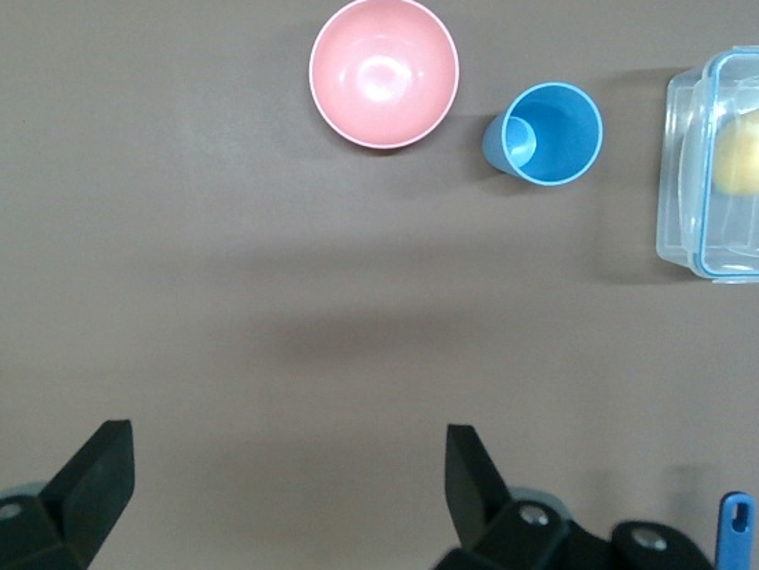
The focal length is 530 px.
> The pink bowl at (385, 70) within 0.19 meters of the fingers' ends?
Nope.
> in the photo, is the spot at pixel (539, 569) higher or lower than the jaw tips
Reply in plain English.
In the photo, the spot at pixel (539, 569) appears lower than the jaw tips.
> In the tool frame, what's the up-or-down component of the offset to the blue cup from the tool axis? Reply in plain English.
0.115 meters up relative to the gripper axis.
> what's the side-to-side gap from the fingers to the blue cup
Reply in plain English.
About 0.224 meters right, I think.
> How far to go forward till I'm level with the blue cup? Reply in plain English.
Close to 0.369 meters.
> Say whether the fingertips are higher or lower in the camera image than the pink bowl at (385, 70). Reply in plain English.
The fingertips are lower in the camera image.
